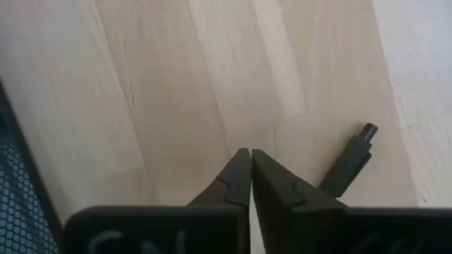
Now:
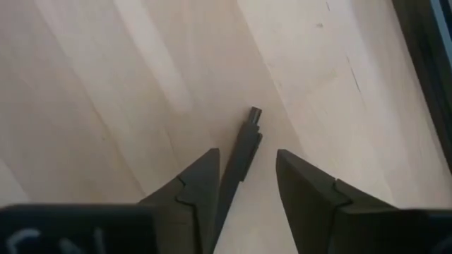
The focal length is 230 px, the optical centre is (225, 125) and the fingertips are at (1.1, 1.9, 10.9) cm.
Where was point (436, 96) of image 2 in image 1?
out of view
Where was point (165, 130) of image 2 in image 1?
[272, 128]
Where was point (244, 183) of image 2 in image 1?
[341, 199]
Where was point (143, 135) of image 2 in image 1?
[251, 129]
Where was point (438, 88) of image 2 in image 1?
out of view
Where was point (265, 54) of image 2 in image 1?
[392, 70]
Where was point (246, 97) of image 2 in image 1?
[361, 110]
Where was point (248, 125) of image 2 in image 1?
[359, 141]
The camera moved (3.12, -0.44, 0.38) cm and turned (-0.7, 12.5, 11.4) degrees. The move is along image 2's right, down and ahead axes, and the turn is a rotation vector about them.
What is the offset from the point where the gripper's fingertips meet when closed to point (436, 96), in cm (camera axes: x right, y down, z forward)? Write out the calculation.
Same point in image 1: out of view, so can't triangulate
Estimated depth ≈ 16.0 cm
Right of the camera ≈ 14.9 cm
Down from the camera ≈ -2.1 cm
Offset = (right, down, depth) - fingertips = (14.9, -2.1, 16.0) - (1.1, 1.9, 10.9) = (13.8, -4.0, 5.1) cm
If I closed now, would that point be between the fingertips? no
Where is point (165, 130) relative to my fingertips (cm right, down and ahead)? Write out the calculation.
Same point in image 1: (272, 128)
Lens distortion: small
With the camera's turn undone = (272, 128) rotated by (0.7, -12.5, -11.4) degrees = (221, 121)
Disparity in x = 221 - 165 = 56 px
Pixels from centre = 221 - 225 = -4 px
Depth = (focal length × move right - pixels from centre × move ahead) / disparity = (230 × 3.12 - (-4) × 0.38) / 56 = (717.6 - (-1.52)) / 56 = 719.12 / 56 = 12.8 cm
Right of the camera = (x - centre x) × depth / focal length = (165 - 225) × 12.8 / 230 = -3.3 cm
Down from the camera = (y - centre y) × depth / focal length = (130 - 125) × 12.8 / 230 = 0.3 cm
Offset = (right, down, depth) - fingertips = (-3.3, 0.3, 12.8) - (1.1, 1.9, 10.9) = (-4.4, -1.6, 1.9) cm
If I closed now, would that point be between the fingertips? no
